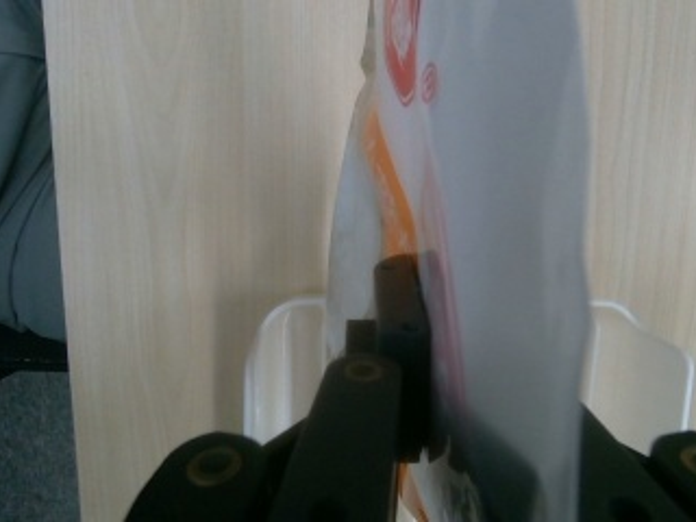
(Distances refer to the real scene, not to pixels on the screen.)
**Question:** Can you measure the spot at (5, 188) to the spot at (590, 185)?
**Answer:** around 0.412 metres

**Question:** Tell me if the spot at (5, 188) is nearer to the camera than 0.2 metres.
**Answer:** no

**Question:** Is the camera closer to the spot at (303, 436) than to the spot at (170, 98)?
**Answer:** yes

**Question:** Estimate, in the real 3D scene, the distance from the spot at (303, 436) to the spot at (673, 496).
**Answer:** around 0.046 metres

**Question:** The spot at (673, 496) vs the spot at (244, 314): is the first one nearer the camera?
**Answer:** yes

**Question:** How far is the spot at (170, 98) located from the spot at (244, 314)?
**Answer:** around 0.140 metres

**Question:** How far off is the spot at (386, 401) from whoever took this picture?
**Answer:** around 0.068 metres

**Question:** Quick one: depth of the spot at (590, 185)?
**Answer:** around 0.320 metres

